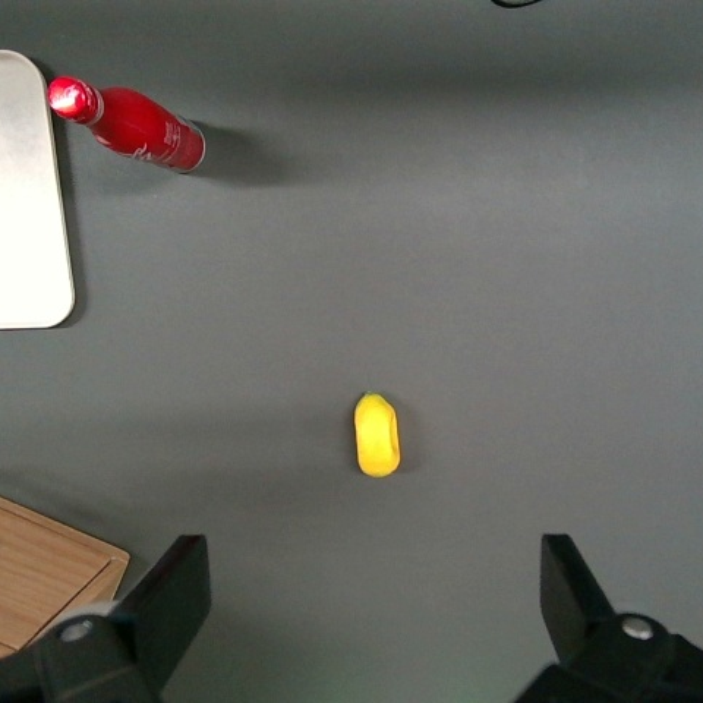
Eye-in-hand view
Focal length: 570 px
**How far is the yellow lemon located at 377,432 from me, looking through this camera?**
About 55.9 centimeters.

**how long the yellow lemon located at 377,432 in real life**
That's around 8.9 centimeters.

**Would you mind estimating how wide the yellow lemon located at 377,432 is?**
It's about 4.4 centimeters across.

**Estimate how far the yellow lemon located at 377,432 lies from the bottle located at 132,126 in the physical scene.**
33.6 centimeters

